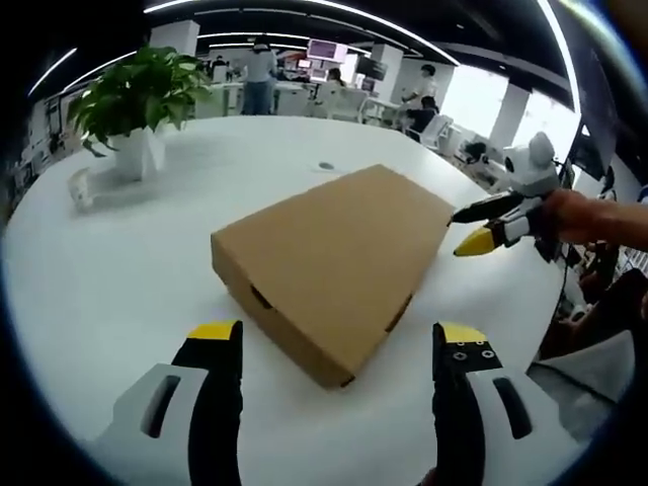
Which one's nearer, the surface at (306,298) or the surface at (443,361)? the surface at (443,361)
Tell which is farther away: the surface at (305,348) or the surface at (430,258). the surface at (430,258)
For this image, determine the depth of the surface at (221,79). ~344.1cm
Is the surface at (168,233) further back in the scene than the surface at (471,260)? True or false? false
